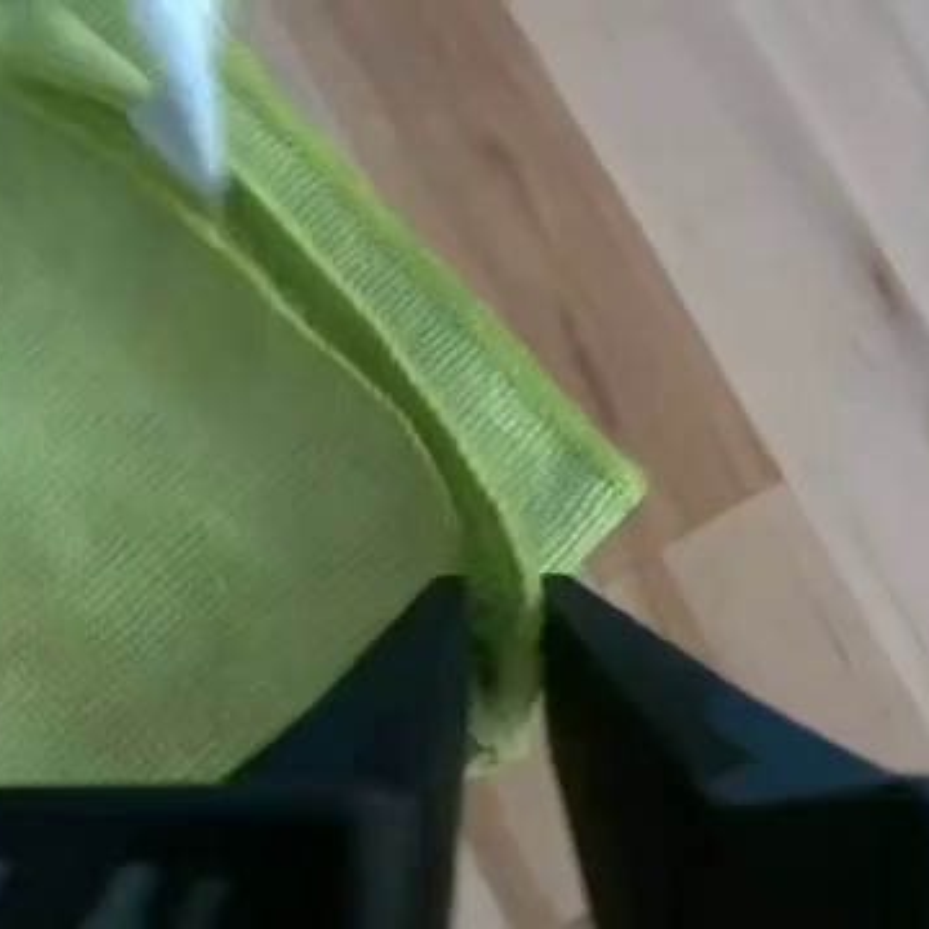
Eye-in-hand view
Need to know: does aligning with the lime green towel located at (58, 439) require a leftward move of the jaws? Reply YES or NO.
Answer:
YES
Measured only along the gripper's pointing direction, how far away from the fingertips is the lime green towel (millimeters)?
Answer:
47 mm
